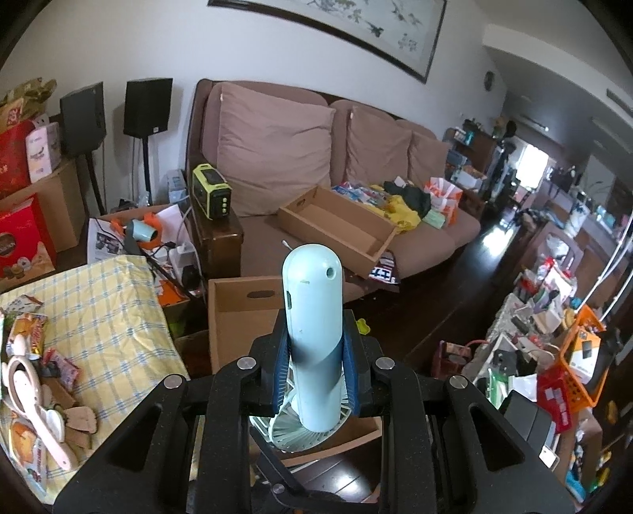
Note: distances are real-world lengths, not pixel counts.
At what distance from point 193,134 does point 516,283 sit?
79.47 inches

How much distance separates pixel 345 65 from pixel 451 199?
99.2cm

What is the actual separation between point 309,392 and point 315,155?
101.9 centimetres

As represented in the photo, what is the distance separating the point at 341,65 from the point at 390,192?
0.817m

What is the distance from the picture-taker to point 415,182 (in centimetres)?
153.3

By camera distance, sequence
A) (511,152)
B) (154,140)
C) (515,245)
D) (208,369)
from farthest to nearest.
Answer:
(511,152), (515,245), (154,140), (208,369)

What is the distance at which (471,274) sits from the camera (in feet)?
5.806

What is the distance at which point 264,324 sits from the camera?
0.565 m

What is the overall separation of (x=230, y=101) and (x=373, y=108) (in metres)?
0.929

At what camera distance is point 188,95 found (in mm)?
800

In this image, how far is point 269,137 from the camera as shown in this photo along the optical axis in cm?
84.5

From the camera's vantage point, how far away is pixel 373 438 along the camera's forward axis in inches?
11.55

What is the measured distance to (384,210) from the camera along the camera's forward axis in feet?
3.481

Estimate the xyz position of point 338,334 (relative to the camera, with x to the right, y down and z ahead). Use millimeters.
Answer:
(10, 33, 98)

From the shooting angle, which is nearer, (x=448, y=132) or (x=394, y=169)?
(x=394, y=169)

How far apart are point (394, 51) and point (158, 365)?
1.961 m

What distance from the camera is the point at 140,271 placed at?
35.2 centimetres

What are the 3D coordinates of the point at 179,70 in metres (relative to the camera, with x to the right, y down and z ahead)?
(-0.577, -0.783, 0.697)

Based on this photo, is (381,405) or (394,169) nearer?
(381,405)

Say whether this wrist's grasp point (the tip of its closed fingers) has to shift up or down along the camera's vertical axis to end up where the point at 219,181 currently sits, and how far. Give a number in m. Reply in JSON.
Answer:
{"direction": "up", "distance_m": 0.208}

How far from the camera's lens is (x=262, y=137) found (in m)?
0.828

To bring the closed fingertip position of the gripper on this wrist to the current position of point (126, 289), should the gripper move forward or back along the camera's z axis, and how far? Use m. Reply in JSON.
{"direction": "forward", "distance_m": 0.174}

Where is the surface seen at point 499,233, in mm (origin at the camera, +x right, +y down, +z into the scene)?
(2786, -312, 2891)

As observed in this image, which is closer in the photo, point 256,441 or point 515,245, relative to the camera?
point 256,441

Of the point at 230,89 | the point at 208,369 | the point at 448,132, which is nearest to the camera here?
the point at 208,369

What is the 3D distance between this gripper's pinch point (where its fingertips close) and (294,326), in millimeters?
35

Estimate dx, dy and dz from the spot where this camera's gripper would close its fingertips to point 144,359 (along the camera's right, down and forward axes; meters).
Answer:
(-0.219, 0.101, 0.107)
